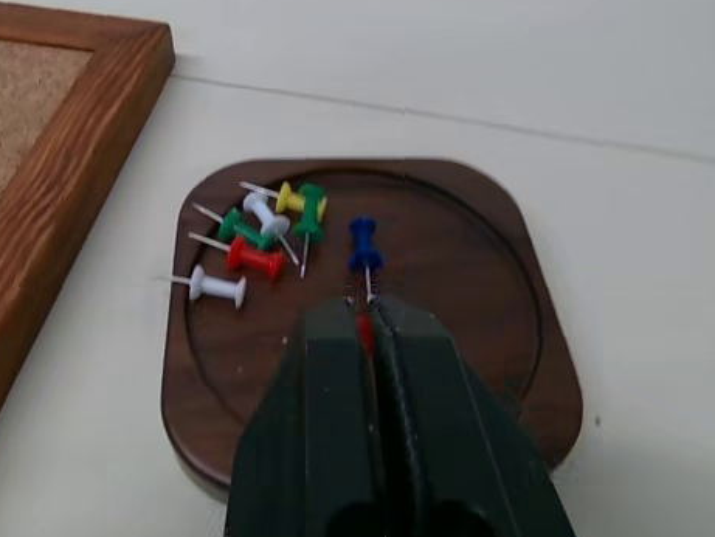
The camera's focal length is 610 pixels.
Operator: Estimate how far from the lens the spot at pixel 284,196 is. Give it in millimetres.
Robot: 167 mm
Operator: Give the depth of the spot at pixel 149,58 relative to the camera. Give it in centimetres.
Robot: 20.0 cm
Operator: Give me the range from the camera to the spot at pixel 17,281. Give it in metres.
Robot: 0.143 m
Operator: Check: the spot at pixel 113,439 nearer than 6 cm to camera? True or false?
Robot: false
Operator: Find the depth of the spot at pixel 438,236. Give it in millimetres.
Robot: 172 mm
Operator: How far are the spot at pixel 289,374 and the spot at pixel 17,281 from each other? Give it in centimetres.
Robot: 10.2 cm
